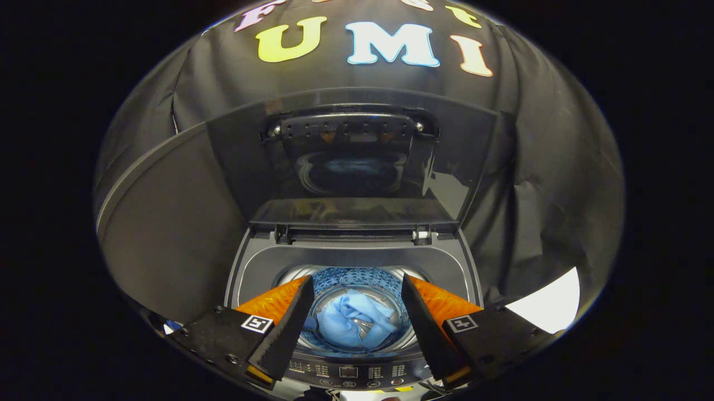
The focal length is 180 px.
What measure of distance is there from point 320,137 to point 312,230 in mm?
176

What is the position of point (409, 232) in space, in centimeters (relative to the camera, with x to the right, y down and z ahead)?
(8.0, 4.7, 30.2)

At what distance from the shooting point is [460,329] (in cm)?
5.6

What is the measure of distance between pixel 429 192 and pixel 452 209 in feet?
0.21

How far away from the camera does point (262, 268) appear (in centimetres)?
27.8

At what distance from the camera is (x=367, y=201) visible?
0.26 metres

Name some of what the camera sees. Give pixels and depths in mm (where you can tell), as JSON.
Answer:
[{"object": "control panel", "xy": [348, 374]}, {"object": "washing machine", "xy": [245, 273], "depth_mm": 242}, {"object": "black cloth wall", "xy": [535, 184]}, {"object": "blue clothes", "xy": [357, 326]}, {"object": "lid", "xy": [357, 161], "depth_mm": 213}]

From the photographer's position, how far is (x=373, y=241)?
0.958 feet

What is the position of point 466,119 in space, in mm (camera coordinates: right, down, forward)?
(125, -122, 167)

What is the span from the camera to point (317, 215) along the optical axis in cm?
28.0

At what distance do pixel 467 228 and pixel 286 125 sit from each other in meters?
1.13

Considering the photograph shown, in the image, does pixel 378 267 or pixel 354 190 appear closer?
pixel 354 190

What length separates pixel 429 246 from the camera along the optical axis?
26.3 cm

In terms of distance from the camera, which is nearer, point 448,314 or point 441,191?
point 448,314

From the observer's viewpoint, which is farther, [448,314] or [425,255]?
[425,255]

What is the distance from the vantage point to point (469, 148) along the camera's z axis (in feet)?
0.64

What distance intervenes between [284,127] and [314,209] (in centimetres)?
14.5

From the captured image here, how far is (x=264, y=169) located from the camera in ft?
0.70
